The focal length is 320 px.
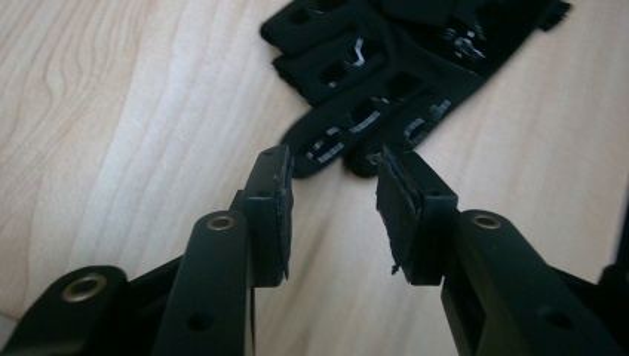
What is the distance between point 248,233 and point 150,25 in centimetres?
14.2

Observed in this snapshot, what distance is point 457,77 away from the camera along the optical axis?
155 mm

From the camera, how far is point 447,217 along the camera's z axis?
3.08 inches

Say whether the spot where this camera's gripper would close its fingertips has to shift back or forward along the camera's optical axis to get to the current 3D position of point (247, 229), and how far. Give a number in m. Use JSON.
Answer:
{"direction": "back", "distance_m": 0.033}

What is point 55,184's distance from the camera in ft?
0.462

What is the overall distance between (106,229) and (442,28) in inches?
7.21

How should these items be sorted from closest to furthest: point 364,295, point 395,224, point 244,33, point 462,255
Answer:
point 462,255 < point 395,224 < point 364,295 < point 244,33

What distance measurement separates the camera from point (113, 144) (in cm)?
14.7

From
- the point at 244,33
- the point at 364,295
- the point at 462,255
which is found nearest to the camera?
the point at 462,255

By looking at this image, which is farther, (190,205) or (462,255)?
(190,205)

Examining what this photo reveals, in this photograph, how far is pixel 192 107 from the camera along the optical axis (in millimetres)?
154

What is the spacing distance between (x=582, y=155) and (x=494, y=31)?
7.9cm

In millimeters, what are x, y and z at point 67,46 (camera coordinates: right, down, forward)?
(-120, -64, 154)

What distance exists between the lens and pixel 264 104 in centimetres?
15.7

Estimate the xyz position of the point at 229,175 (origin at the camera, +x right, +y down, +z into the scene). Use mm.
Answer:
(-39, -1, 149)

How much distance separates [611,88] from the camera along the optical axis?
6.94 inches

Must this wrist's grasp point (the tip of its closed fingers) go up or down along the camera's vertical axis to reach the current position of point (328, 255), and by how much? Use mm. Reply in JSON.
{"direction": "down", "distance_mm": 40}

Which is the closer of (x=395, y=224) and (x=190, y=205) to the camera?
(x=395, y=224)

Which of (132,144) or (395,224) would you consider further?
(132,144)

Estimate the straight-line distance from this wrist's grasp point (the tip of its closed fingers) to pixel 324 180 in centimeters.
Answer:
4.5

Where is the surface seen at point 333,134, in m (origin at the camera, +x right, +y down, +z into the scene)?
(0.008, -0.020, 0.146)

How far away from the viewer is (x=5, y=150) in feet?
0.465

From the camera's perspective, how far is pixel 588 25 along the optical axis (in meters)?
0.184

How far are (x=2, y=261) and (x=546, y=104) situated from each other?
0.877 feet

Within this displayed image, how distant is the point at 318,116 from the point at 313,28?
0.154 feet

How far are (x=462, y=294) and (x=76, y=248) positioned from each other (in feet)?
0.489

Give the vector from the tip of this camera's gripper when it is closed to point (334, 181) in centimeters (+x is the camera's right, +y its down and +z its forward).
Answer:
(0.5, 0.6, 4.5)
